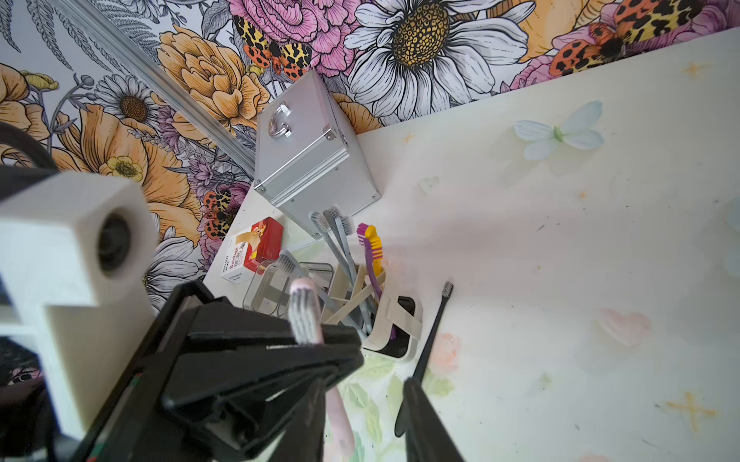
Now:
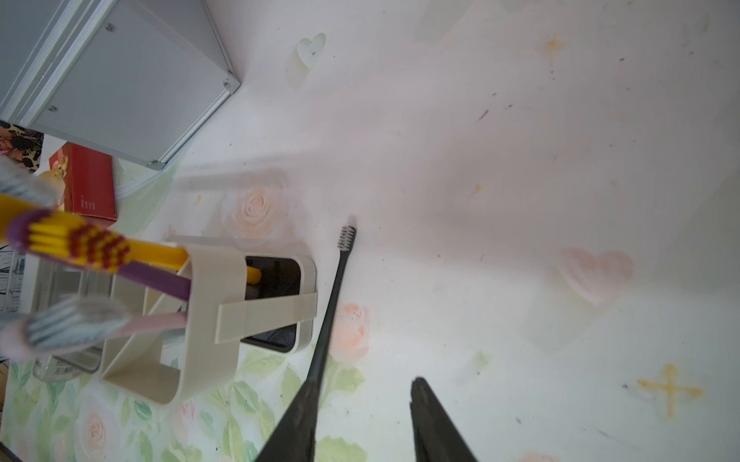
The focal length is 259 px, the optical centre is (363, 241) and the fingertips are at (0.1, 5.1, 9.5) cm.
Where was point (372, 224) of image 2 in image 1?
[464, 283]
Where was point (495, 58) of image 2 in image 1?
[547, 198]
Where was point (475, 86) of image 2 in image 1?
[534, 212]
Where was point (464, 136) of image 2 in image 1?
[528, 238]
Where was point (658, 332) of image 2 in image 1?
[675, 369]
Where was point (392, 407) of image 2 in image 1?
[475, 411]
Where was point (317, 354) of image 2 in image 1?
[419, 366]
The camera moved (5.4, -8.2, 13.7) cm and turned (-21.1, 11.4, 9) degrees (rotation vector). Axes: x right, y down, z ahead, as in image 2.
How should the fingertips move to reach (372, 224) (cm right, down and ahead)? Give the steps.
Match in image 1: (464, 283)
Lens distortion: small, but non-square pixels can throw off triangulation
Depth by eye ≈ 22.3 cm
Right of the camera ≈ 0.8 cm
Down from the camera ≈ -1.3 cm
From the fingertips = (right, down, depth) - fingertips = (0.8, -1.3, 22.3) - (0.1, 5.1, 9.5) = (0.7, -6.4, 12.8) cm
Between the fingers? no
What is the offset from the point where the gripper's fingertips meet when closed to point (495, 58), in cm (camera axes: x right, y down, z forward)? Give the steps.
Match in image 1: (547, 198)
Lens distortion: small, but non-square pixels can throw off triangulation
Depth by eye ≈ 19.8 cm
Right of the camera ≈ 10.2 cm
Down from the camera ≈ -13.0 cm
From the fingertips = (right, down, depth) - fingertips = (10.2, -13.0, 19.8) - (0.1, 5.1, 9.5) = (10.1, -18.1, 10.3) cm
Between the fingers? no
